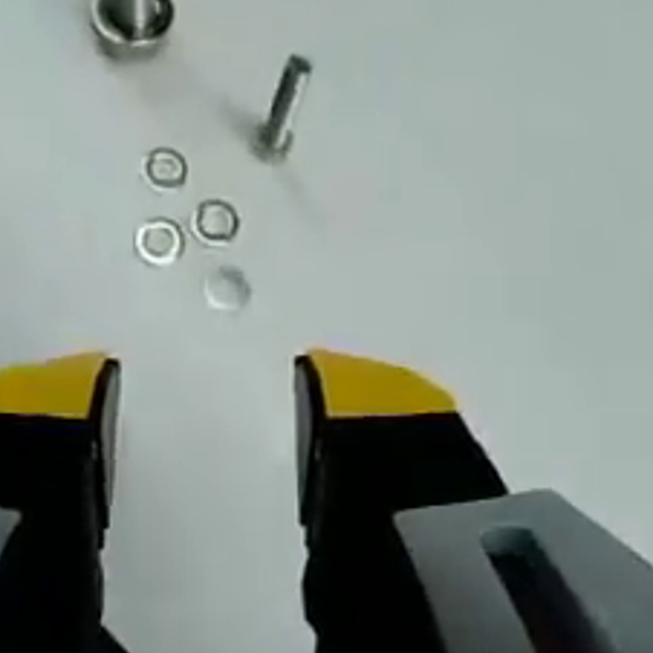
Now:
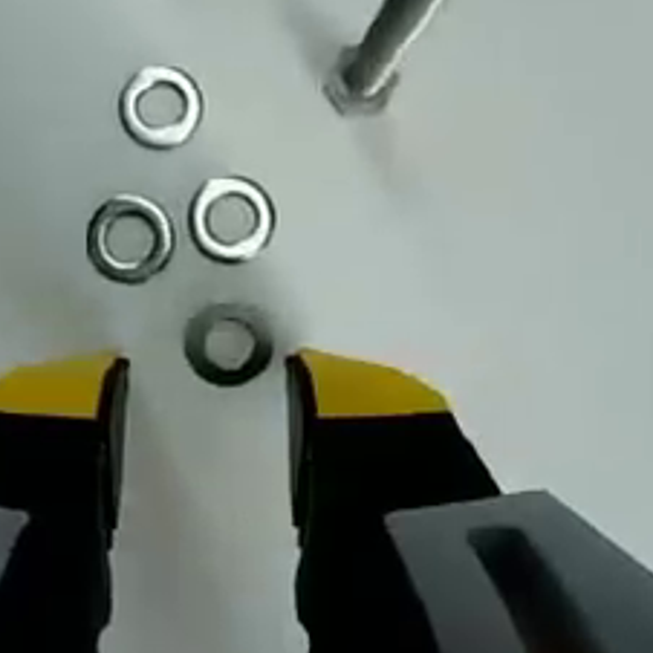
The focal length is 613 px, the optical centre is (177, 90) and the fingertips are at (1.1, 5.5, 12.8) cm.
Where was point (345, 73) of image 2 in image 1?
[262, 136]
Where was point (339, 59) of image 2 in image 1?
[257, 133]
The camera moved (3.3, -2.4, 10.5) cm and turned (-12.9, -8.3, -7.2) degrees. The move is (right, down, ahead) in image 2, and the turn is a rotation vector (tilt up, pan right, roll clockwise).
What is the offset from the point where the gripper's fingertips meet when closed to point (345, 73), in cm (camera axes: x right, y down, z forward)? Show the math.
Same point in image 1: (262, 136)
Lens distortion: too large to triangulate
Depth by eye ~ 14.2 cm
Right of the camera = (x - centre x) * depth / focal length = (345 - 177) * 14.2 / 613 = 3.9 cm
Down from the camera = (y - centre y) * depth / focal length = (73 - 90) * 14.2 / 613 = -0.4 cm
Offset = (right, down, depth) - fingertips = (3.9, -0.4, 14.2) - (1.1, 5.5, 12.8) = (2.8, -5.9, 1.4) cm
Between the fingers? no
